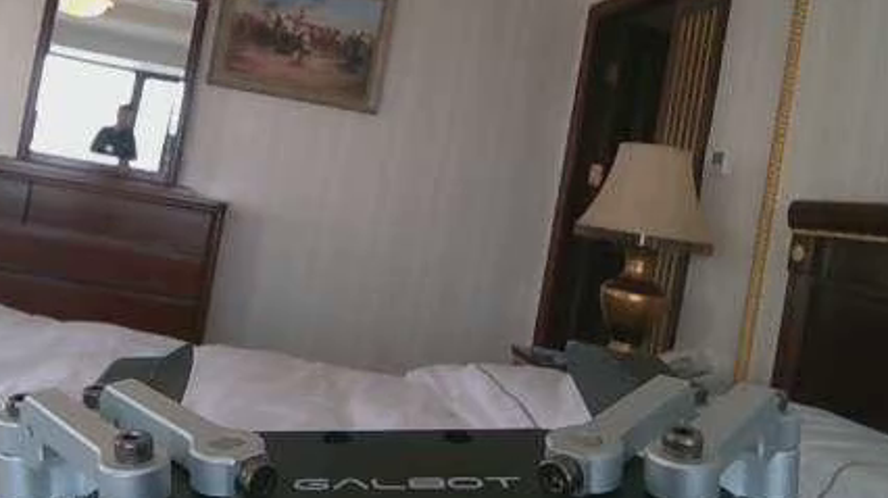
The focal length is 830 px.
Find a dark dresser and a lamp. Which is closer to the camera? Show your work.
Dark dresser: pixel (38, 238), depth ≈ 314.0 cm
Lamp: pixel (647, 207), depth ≈ 254.2 cm
Depths: 254.2 < 314.0
Answer: lamp
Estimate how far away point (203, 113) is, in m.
3.680
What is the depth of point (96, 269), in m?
3.168
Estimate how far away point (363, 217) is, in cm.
378.5
